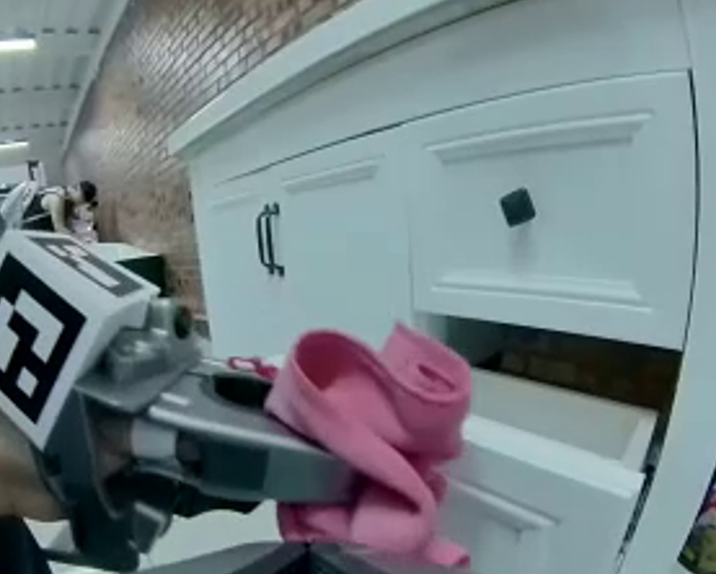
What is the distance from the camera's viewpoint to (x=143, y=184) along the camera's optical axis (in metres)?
2.65

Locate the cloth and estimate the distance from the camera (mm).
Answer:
(370, 433), 139 mm

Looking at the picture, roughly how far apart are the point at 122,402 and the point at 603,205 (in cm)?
37.7

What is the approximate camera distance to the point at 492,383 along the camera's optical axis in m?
0.44

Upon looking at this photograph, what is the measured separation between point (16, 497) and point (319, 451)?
0.494ft

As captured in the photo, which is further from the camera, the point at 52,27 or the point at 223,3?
the point at 52,27

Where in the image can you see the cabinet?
(513, 213)

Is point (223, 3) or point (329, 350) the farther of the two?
point (223, 3)

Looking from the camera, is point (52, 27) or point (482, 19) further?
point (52, 27)

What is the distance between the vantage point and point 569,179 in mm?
339

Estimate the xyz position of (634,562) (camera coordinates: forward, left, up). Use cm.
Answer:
(29.6, -29.0, -26.0)

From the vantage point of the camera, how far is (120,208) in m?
3.30

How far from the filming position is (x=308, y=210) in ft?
1.99

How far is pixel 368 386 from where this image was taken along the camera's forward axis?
0.15 meters

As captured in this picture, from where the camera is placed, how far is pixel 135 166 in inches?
108.01

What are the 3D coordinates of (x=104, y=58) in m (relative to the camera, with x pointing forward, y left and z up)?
(3.196, 2.372, 2.351)

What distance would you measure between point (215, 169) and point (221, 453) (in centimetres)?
78.0

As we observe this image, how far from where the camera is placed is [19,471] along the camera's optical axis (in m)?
0.12

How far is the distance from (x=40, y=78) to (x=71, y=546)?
5.83 meters
